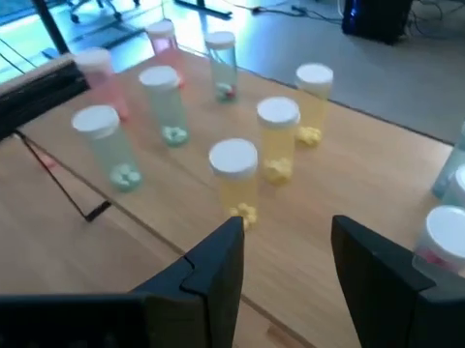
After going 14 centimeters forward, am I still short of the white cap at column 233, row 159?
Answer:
no
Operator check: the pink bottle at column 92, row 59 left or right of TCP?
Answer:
left
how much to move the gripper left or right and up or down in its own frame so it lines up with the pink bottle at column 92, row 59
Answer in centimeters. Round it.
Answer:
left: 15 centimeters and up: 5 centimeters
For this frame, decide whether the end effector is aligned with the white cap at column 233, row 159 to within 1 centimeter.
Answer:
no
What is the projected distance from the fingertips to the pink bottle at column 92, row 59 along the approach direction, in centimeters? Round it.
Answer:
17 centimeters
